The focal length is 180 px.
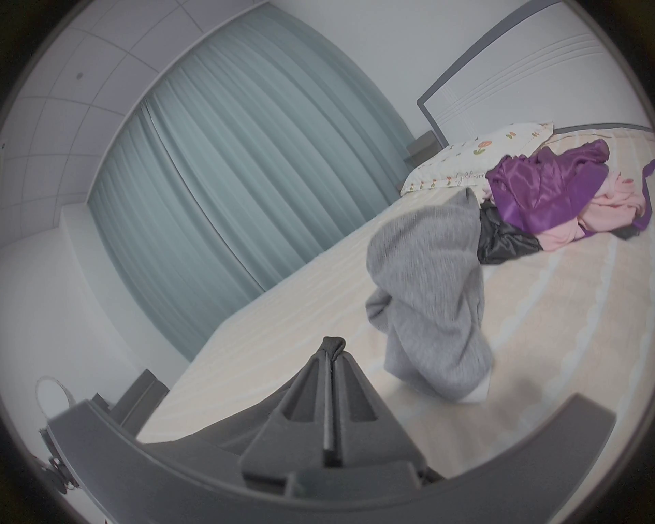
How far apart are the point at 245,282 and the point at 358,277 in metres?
1.22

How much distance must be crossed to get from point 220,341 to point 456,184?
1.22m

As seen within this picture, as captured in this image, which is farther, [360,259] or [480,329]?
[360,259]

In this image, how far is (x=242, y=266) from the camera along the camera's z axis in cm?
136.4

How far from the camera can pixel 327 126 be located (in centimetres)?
109.5

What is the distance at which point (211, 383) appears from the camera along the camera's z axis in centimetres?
40.7

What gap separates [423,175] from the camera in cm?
71.9

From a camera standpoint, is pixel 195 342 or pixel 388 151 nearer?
pixel 388 151

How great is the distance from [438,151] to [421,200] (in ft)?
2.15

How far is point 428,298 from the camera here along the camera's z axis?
136 millimetres

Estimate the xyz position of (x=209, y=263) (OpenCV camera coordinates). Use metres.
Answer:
(-1.009, 0.006, 1.349)

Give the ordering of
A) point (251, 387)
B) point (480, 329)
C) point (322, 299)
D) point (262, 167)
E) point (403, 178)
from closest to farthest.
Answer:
1. point (480, 329)
2. point (251, 387)
3. point (322, 299)
4. point (262, 167)
5. point (403, 178)

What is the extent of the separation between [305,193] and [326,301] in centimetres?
99.6

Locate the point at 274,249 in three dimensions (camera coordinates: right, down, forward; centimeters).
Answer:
(-40.6, -9.7, 133.2)

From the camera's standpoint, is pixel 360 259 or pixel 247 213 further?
pixel 247 213

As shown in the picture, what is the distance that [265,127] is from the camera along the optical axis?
107.8cm

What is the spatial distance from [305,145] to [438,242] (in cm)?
128.8

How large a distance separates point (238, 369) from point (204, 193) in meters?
1.37

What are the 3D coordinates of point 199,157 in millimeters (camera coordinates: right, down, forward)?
(-1027, -848, 1105)

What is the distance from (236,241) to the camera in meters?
1.30

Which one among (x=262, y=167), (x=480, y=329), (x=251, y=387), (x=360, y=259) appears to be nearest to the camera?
(x=480, y=329)

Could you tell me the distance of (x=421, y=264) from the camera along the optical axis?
16.2 cm

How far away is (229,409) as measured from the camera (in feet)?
0.86
